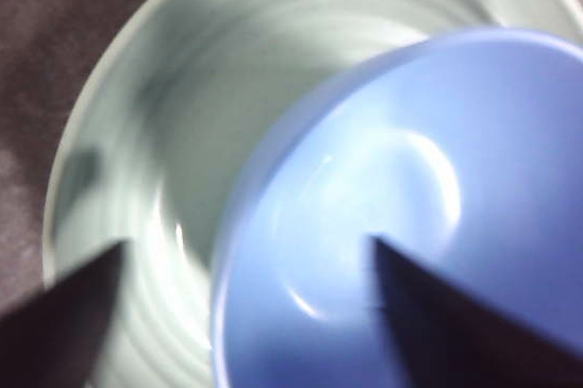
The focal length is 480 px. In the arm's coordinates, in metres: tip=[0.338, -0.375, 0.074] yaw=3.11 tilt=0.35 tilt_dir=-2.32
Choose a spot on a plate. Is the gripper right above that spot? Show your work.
Plate: pixel (179, 89)
Where the gripper would land: (226, 211)
Error right in the picture ≈ -0.015 m
Error up in the picture ≈ 0.041 m
Picture right, in the arm's axes = (cos(yaw), sin(yaw)) = (cos(3.11), sin(3.11)) = (-1.000, 0.032)
Picture up, in the arm's axes = (-sin(yaw), cos(yaw)) = (-0.032, -1.000)
Move = error right × picture right + error up × picture up = -0.015 × (-1.000, 0.032) + 0.041 × (-0.032, -1.000) = (0.014, -0.041) m
Target = tip + move = (0.338, -0.375) + (0.014, -0.041) = (0.352, -0.416) m
Distance to move = √(0.014² + (-0.041)²) = 0.043 m
Lined up (within 0.02 m)? 0.043 ≥ 0.02, so no
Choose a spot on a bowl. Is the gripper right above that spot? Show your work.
Bowl: pixel (414, 229)
Where the gripper would land: (226, 211)
Error right in the picture ≈ 0.072 m
Error up in the picture ≈ -0.014 m
Picture right, in the arm's axes = (cos(yaw), sin(yaw)) = (cos(3.11), sin(3.11)) = (-1.000, 0.032)
Picture up, in the arm's axes = (-sin(yaw), cos(yaw)) = (-0.032, -1.000)
Move = error right × picture right + error up × picture up = 0.072 × (-1.000, 0.032) + (-0.014) × (-0.032, -1.000) = (-0.072, 0.016) m
Target = tip + move = (0.338, -0.375) + (-0.072, 0.016) = (0.266, -0.359) m
Distance to move = √((-0.072)² + 0.016²) = 0.074 m
Lined up (within 0.02 m)? 0.074 ≥ 0.02, so no
